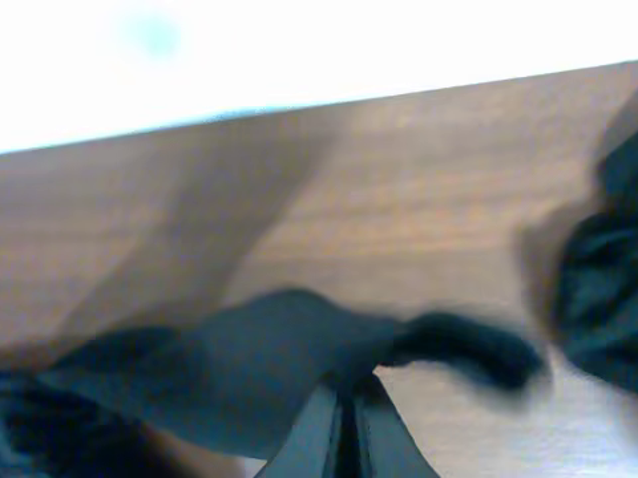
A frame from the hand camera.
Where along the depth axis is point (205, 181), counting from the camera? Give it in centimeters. ~42.7 centimeters
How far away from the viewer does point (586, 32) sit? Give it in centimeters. ~29.3 centimeters
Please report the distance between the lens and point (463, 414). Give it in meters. ~0.325 meters
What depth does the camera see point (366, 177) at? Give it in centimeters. ~37.9 centimeters
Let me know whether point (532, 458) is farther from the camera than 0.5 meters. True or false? false
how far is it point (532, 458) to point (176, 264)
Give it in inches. ~13.5 inches
